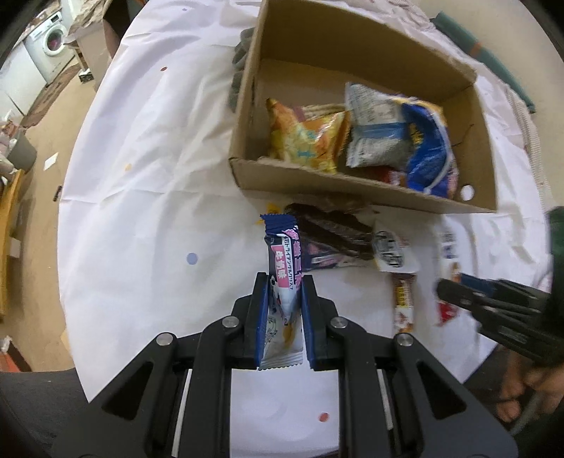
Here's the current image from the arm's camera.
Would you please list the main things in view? Cardboard box, snack-like packets, white cloth, black grippers, hand, washing machine
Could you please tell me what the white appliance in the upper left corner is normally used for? Washing clothes
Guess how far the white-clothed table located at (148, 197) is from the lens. 7.2 in
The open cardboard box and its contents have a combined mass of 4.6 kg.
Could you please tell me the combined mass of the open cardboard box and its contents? 4.6 kg
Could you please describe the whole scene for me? A black gripper is reaching over a surface covered with a white cloth, with a slim, colourful packet between its fingers. An open cardboard box holding several packages sits on the cloth, with more small packets lying in front of it. A second gripper and a blurred hand can be seen at the right, and a washing machine is in the background at the upper left.
